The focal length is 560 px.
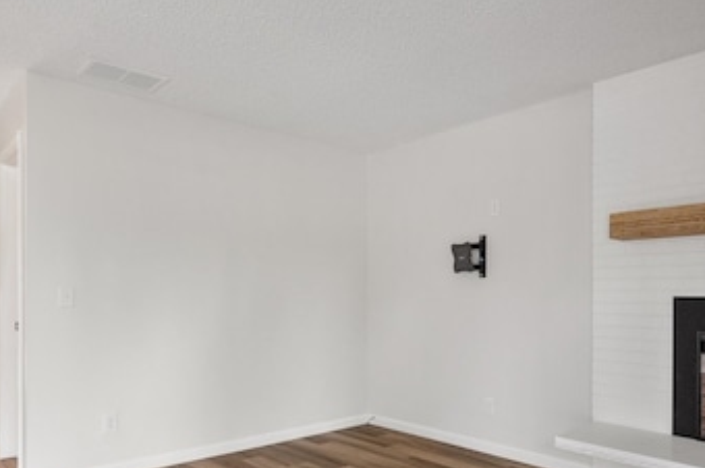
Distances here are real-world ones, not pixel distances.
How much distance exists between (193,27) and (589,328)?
2.85 meters

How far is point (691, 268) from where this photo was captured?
293 cm

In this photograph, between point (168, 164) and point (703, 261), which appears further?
point (168, 164)

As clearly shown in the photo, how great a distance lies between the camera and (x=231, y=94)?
13.2 feet

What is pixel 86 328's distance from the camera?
379cm

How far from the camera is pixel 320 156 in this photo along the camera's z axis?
513cm

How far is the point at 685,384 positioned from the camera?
2.87 m

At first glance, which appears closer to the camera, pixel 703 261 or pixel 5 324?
pixel 703 261

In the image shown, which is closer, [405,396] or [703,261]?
[703,261]

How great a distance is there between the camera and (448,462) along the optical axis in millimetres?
3784

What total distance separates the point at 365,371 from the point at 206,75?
2868 mm

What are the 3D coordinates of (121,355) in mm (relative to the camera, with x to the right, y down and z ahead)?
(-1508, 835, 3897)

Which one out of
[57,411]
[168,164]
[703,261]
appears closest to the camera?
[703,261]

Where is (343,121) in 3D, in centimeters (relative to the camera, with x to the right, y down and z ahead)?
(-4, -83, 451)

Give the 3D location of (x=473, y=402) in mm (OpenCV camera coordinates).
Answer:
(960, 1331, 4178)

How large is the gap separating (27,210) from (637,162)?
12.0ft

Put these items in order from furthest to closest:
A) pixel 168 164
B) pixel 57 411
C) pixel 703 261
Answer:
pixel 168 164, pixel 57 411, pixel 703 261

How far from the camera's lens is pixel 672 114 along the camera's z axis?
3.14m

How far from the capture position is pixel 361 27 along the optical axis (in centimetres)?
300

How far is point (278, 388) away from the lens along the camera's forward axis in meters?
4.60

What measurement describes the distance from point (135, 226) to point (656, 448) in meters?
3.52

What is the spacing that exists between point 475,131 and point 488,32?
152 centimetres

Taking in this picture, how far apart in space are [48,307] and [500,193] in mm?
3090
